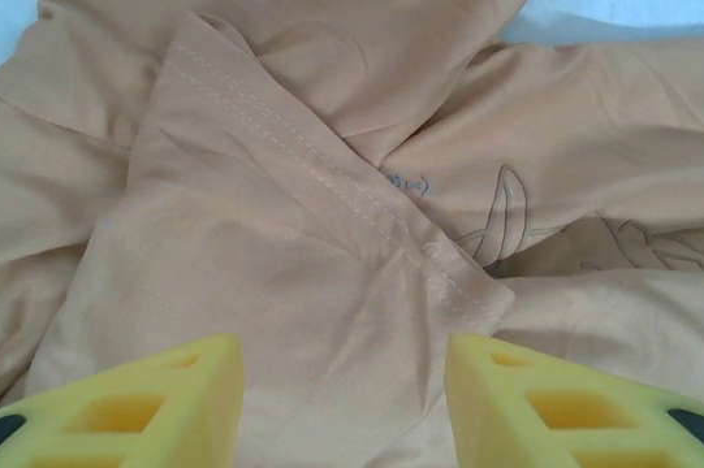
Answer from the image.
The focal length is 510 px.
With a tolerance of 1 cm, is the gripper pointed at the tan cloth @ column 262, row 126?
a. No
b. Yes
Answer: a. No
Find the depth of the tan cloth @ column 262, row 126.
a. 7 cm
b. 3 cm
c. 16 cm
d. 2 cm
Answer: c. 16 cm
